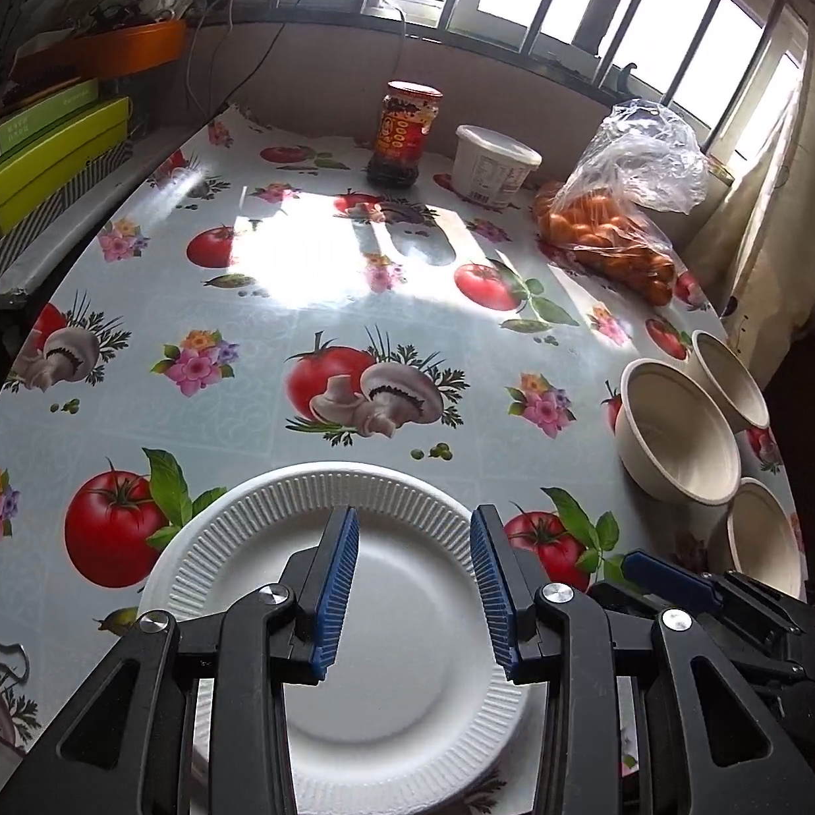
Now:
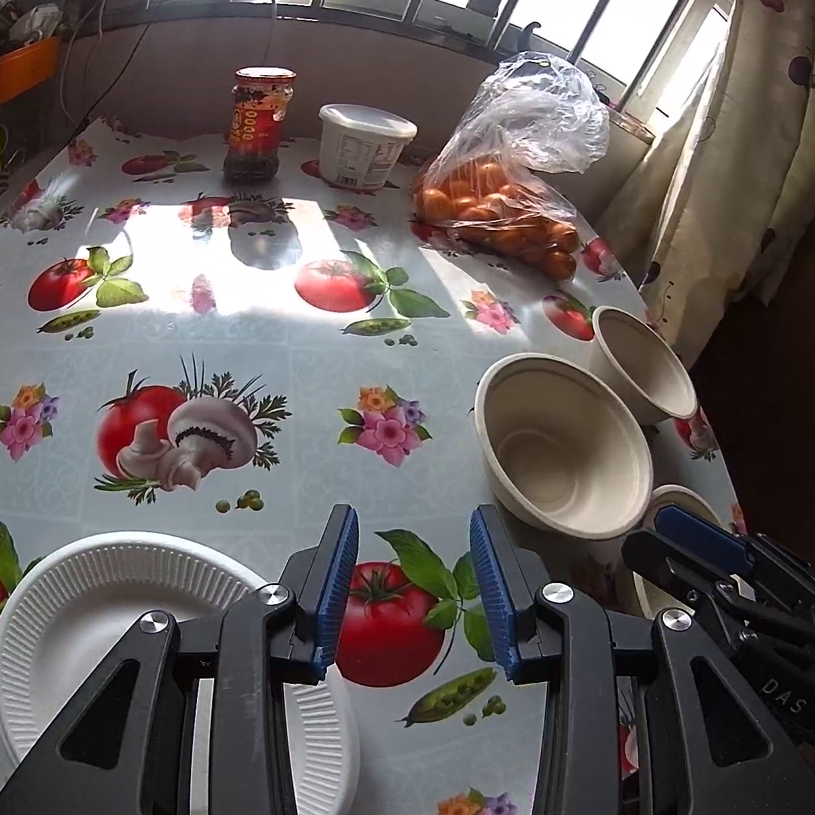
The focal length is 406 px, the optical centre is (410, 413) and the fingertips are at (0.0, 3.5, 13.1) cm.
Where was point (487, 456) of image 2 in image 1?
[633, 432]
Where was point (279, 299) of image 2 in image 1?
[444, 291]
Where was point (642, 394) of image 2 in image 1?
[732, 405]
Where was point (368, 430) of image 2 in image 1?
[530, 407]
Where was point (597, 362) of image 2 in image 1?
[696, 375]
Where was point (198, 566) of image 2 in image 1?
[416, 496]
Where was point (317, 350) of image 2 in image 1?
[482, 338]
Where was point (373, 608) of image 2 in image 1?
[539, 549]
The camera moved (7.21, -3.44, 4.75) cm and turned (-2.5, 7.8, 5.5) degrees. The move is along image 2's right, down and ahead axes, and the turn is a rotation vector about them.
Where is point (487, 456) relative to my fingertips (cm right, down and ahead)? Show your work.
Match in image 1: (633, 432)
Lens distortion: too large to triangulate
Estimated depth ≈ 20.5 cm
Right of the camera = (x − centre x) × depth ÷ focal length = (487 − 410) × 20.5 ÷ 406 = 3.9 cm
Down from the camera = (y − centre y) × depth ÷ focal length = (456 − 413) × 20.5 ÷ 406 = 2.2 cm
Offset = (right, down, depth) − fingertips = (3.9, 2.2, 20.5) − (0.0, 3.5, 13.1) = (3.9, -1.3, 7.4) cm
Would closing now pinch that exact spot? no
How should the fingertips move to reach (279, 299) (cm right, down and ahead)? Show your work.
Match in image 1: (444, 291)
Lens distortion: too large to triangulate
Estimated depth ≈ 28.9 cm
Right of the camera ≈ -10.0 cm
Down from the camera ≈ -8.7 cm
Offset = (right, down, depth) − fingertips = (-10.0, -8.7, 28.9) − (0.0, 3.5, 13.1) = (-10.0, -12.2, 15.8) cm
Would closing now pinch that exact spot? no
